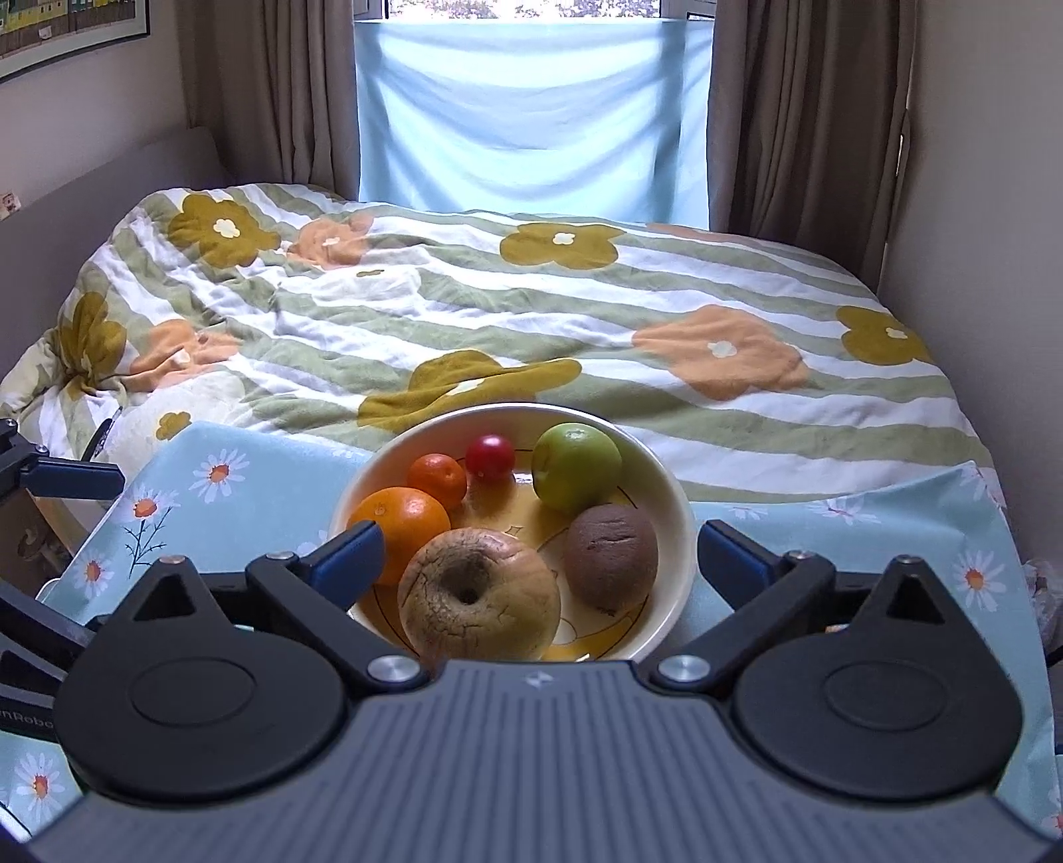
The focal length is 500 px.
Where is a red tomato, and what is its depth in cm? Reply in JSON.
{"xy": [489, 457], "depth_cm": 30.6}
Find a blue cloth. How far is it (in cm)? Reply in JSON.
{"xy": [544, 118], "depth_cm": 130.1}
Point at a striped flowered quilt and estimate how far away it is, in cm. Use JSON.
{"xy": [282, 310], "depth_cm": 89.7}
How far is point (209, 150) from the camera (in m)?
1.229
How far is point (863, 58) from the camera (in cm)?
83.5
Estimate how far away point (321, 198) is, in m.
1.325
